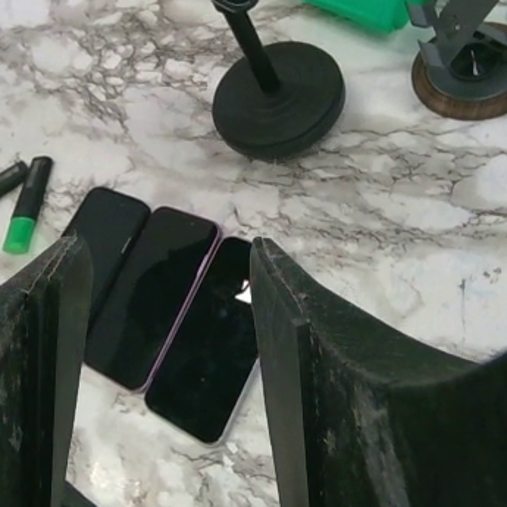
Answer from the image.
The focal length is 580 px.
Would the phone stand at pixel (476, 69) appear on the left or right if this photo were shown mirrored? Left.
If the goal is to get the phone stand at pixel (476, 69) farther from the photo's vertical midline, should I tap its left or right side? Left.
